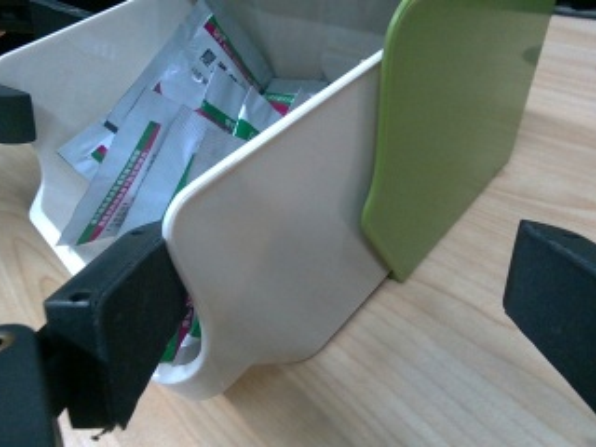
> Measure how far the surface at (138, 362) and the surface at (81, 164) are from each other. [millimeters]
About 135 mm.
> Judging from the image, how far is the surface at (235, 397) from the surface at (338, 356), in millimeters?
About 46 mm.
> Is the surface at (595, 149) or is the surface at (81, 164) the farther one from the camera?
The surface at (595, 149).
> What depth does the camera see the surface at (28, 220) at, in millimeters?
About 266 mm.
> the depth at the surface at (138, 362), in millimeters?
About 69 mm.
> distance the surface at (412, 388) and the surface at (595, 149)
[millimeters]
About 194 mm.
